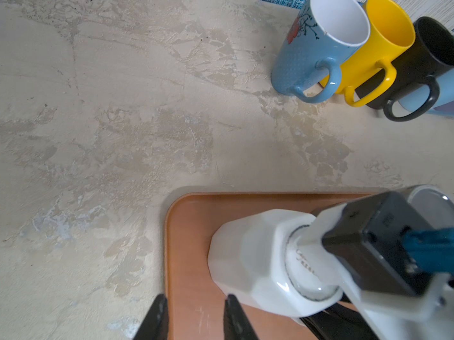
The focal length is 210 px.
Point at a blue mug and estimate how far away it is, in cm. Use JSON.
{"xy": [345, 28], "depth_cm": 27.1}
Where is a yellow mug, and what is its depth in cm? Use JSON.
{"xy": [392, 31], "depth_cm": 30.4}
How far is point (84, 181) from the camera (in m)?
0.23
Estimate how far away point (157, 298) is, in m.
0.09
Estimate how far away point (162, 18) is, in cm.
31.7
